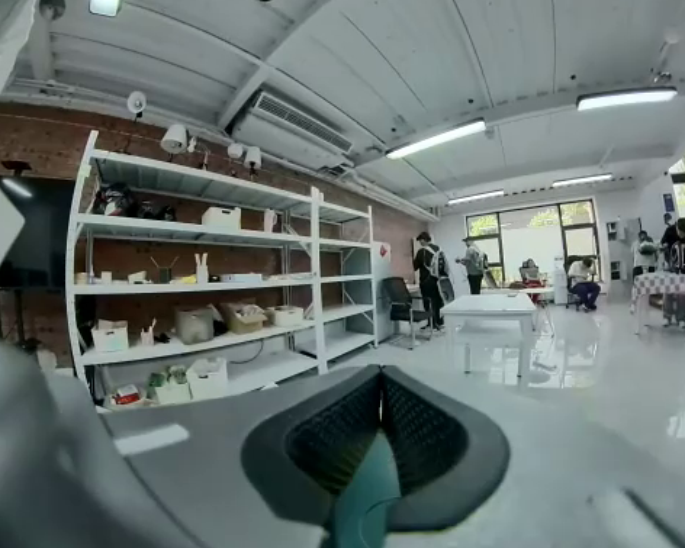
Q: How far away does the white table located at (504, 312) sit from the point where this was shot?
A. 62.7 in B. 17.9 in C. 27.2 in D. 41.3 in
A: D
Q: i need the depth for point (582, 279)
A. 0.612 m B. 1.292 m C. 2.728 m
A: C
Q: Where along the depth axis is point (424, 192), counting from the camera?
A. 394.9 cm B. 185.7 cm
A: A
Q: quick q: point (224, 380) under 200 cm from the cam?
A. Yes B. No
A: A
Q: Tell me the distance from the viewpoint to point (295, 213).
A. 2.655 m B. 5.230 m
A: A
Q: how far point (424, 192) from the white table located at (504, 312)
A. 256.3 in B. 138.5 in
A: B
